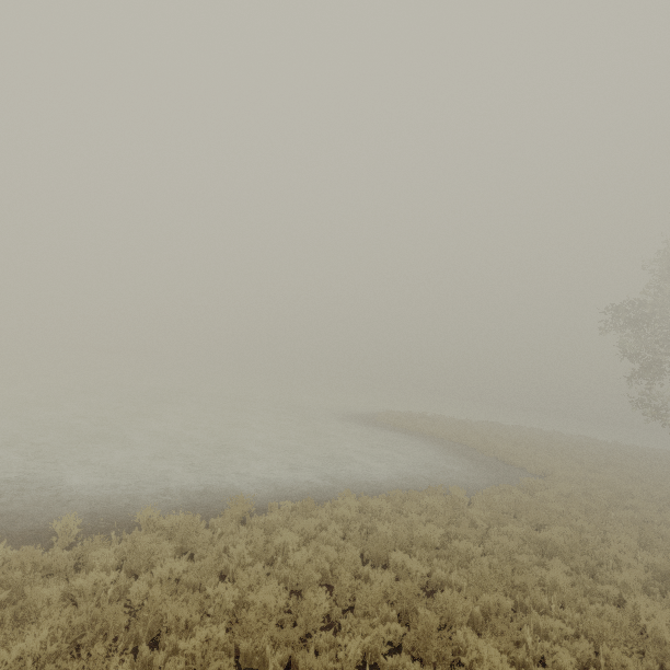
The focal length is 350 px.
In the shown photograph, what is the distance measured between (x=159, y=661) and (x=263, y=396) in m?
31.0

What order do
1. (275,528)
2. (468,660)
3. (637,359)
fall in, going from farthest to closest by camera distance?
(637,359)
(275,528)
(468,660)

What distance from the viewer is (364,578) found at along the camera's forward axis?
7172mm

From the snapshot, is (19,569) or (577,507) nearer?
(19,569)

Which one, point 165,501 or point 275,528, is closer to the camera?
point 275,528

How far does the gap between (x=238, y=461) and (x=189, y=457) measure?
1.90 meters

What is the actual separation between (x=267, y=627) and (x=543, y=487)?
13256mm

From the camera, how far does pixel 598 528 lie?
37.2 feet

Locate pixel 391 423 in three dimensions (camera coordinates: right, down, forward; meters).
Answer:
(4.55, 7.22, 28.30)

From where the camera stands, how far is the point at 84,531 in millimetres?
7752

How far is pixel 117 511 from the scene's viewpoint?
29.0 feet

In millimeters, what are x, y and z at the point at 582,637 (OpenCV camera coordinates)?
(4240, 5201, 6005)

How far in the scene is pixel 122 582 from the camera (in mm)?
5830

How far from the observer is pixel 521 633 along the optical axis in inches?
247

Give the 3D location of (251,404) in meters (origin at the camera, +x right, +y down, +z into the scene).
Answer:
(-6.96, 5.88, 29.09)

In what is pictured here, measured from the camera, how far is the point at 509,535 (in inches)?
395

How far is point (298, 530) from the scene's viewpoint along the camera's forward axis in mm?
8378

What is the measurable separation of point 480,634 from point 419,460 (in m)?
12.5

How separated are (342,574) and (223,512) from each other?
4.44 m

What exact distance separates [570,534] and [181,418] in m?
19.0

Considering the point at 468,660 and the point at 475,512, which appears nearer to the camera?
the point at 468,660

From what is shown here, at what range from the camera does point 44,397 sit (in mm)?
20757

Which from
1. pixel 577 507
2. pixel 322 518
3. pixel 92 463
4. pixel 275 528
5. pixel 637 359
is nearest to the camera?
pixel 275 528
